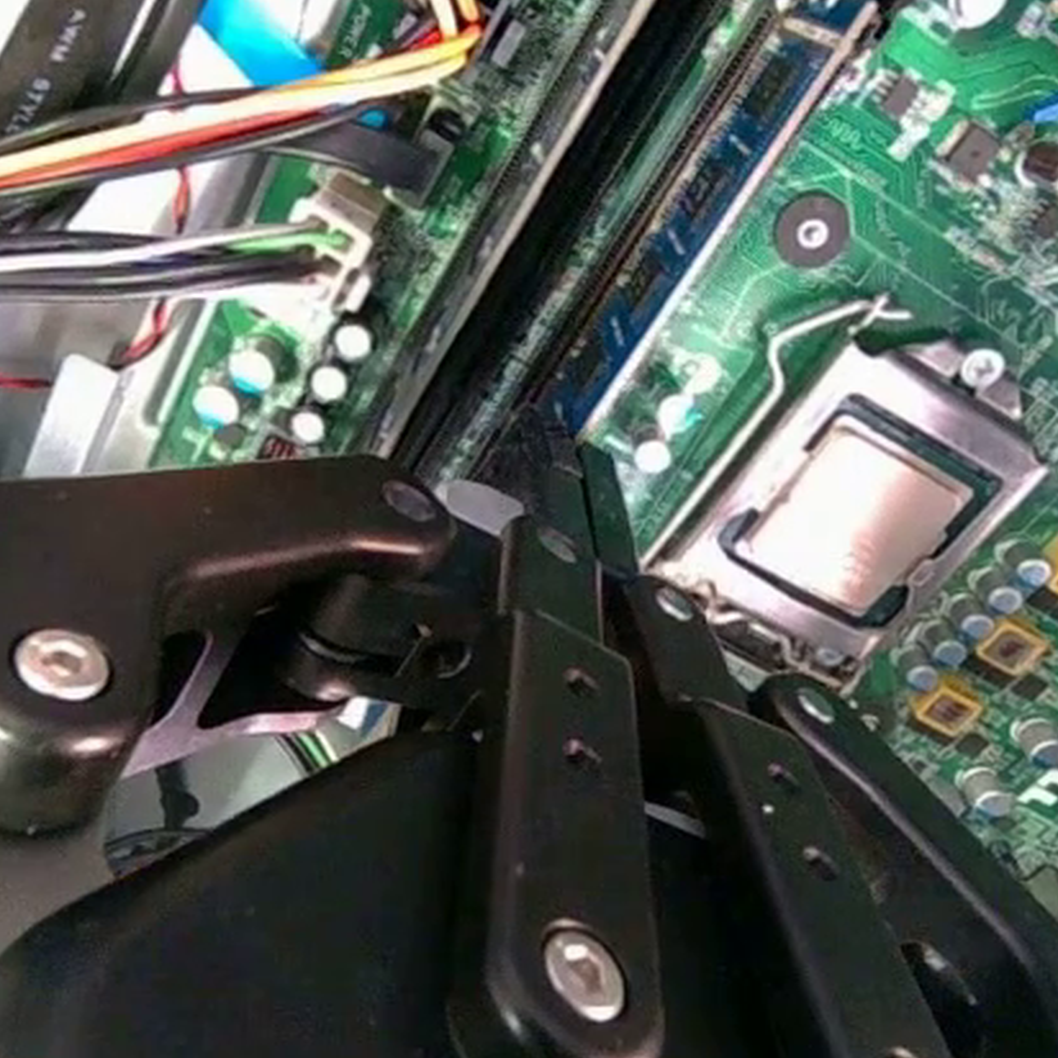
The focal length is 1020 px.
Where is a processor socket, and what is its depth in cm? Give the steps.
Pixel: (830, 532)
Opposite edges: (746, 618), (958, 384)
Apparent size = sqrt((958 - 746)^2 + (618 - 384)^2) = 316 px
Actual size ≈ 5.7 cm
Distance from the camera = focal length * actual size / apparent size = 1020 * 5.7 / 316 = 18.4 cm
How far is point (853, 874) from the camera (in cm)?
8.9
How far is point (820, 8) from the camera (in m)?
0.140
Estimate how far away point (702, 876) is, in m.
0.090
